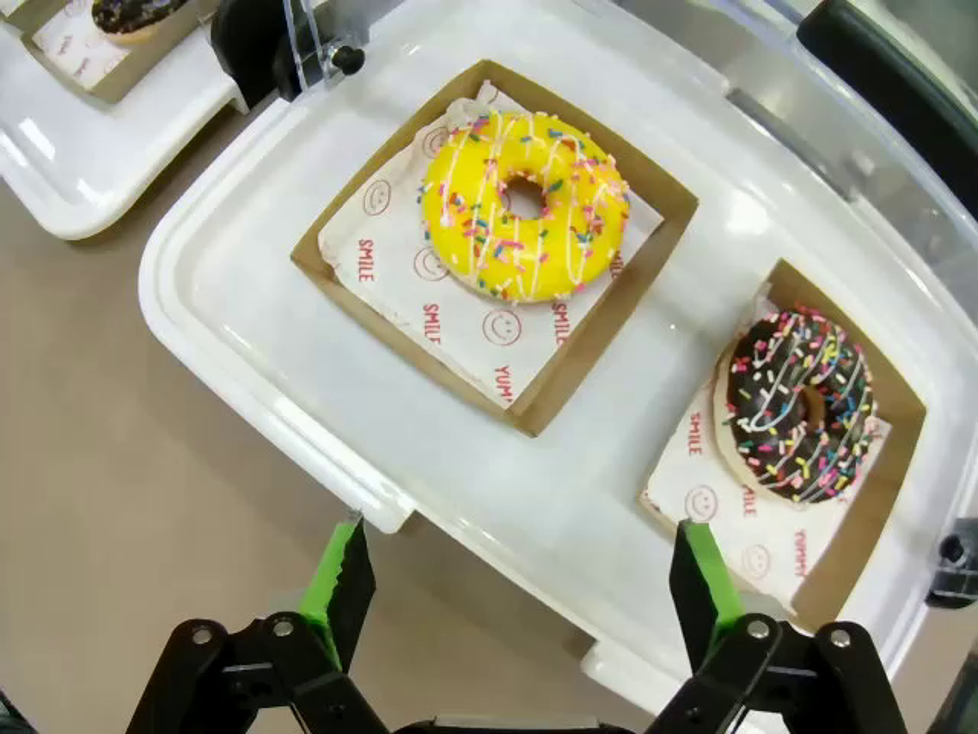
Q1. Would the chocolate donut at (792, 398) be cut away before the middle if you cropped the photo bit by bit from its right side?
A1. yes

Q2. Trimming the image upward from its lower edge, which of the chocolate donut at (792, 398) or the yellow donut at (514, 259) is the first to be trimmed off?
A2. the chocolate donut

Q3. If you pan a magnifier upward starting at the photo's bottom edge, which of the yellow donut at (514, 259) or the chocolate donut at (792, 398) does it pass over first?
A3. the chocolate donut

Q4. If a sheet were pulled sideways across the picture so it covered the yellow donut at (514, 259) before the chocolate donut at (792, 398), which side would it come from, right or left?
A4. left

